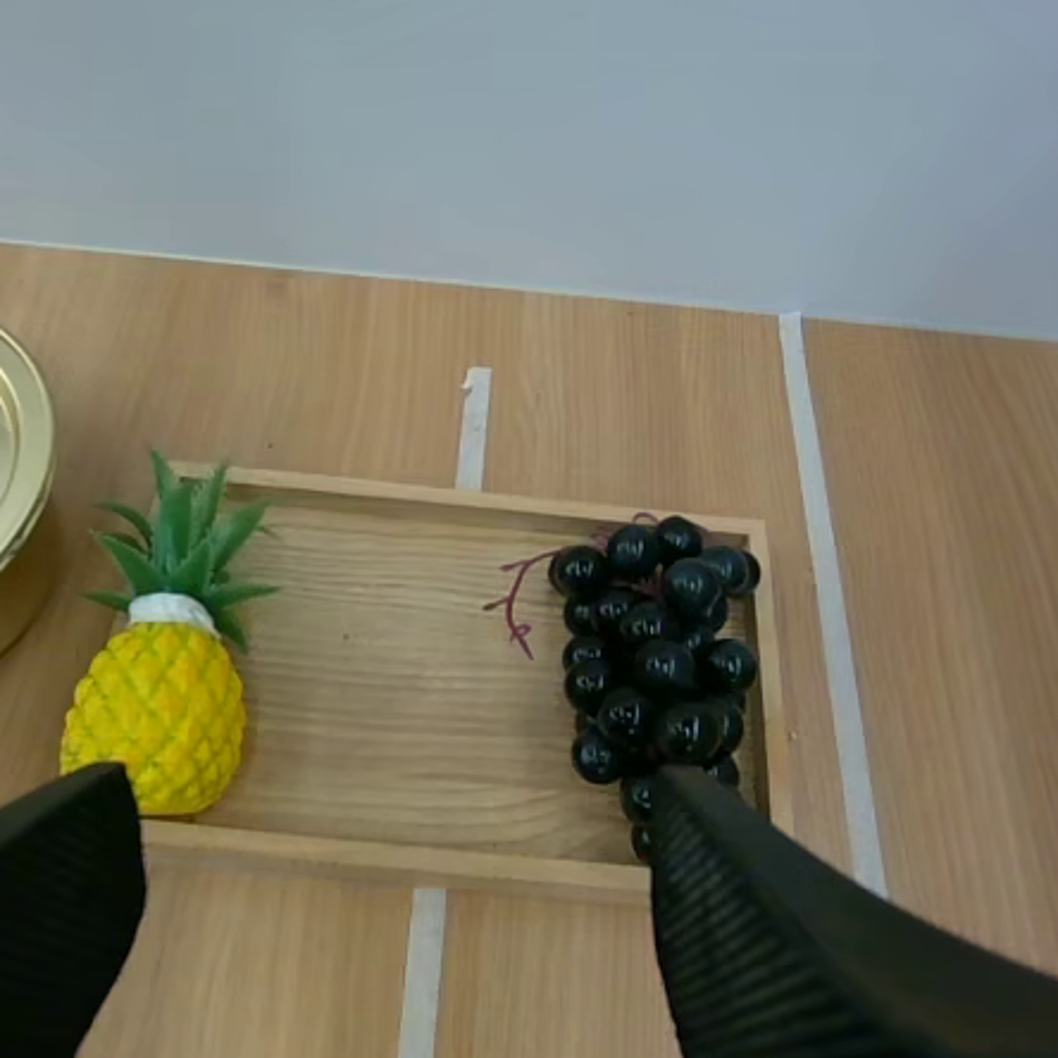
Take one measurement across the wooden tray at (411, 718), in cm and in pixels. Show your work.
True span ~ 16.0 cm
Edges: (394, 879), (433, 488)
Span in the image = sqrt((433 - 394)**2 + (879 - 488)**2) = 393 px
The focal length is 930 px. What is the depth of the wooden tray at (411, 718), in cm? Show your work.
Depth = focal length * true span / span in the image = 930 * 16.0 / 393 = 37.9 cm
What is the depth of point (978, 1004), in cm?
6.1
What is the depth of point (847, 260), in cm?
46.7
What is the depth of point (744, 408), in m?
0.47
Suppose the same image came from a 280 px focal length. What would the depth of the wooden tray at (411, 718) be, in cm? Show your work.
Depth = focal length * true span / span in the image = 280 * 16.0 / 393 = 11.4 cm
